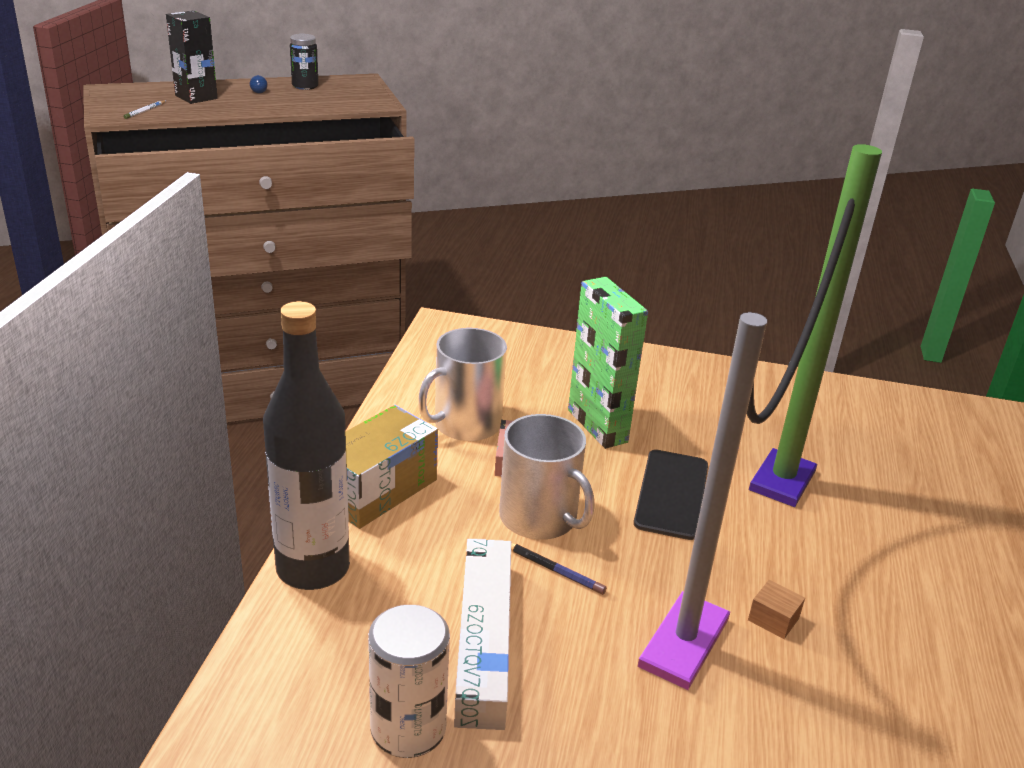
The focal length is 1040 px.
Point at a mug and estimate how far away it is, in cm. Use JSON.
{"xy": [467, 384], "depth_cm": 123.0}
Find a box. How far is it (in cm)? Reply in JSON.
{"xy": [606, 361], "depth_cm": 122.9}
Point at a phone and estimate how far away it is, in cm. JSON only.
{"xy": [671, 494], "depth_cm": 119.7}
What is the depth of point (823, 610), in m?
1.065
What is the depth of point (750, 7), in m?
4.045
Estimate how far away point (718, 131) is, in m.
4.299
